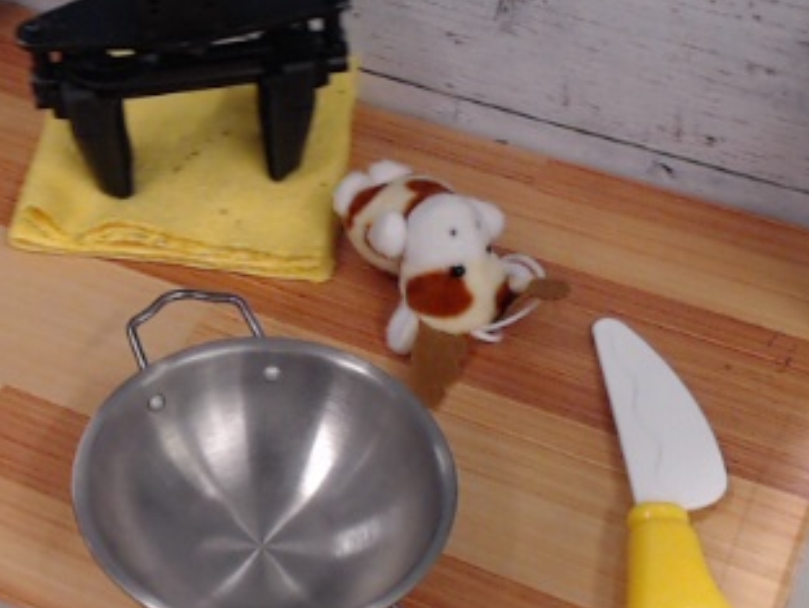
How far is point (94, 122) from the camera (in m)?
0.504
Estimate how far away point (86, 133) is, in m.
0.507
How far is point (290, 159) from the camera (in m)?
0.524
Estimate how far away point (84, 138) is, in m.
0.508
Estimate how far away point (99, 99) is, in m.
0.496
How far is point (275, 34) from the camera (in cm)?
50.6
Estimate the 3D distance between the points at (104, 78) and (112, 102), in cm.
0.9
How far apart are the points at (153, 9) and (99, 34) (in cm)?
2.2
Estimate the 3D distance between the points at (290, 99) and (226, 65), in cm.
2.3
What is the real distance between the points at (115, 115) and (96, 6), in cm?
3.4
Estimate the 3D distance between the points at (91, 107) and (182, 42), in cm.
3.8
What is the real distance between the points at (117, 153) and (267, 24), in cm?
6.8
